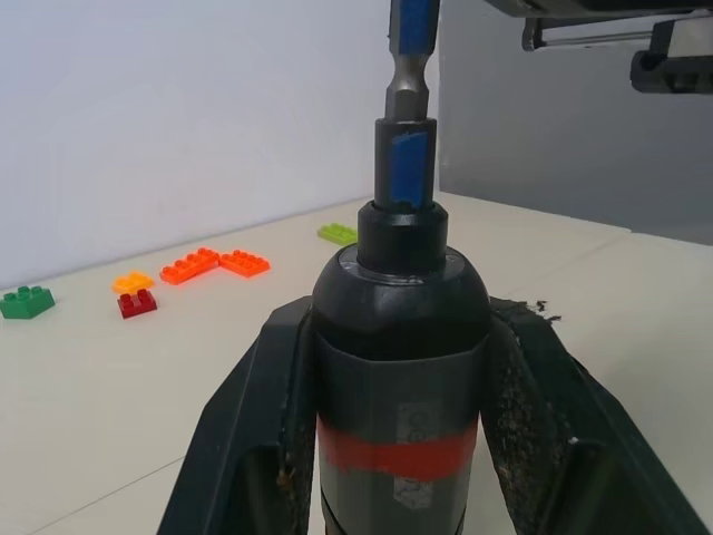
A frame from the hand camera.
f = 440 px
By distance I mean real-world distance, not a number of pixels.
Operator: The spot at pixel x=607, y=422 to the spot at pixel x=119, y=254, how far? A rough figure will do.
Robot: Straight line: 60cm.
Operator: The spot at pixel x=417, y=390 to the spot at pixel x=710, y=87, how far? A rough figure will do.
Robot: Straight line: 11cm.
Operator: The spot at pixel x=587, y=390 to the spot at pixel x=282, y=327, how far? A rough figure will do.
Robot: Straight line: 5cm.
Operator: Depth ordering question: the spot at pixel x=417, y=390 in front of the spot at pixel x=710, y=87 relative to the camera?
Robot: Yes
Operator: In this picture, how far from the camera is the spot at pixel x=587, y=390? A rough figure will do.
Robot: About 6cm.
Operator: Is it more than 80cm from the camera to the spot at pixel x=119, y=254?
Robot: No
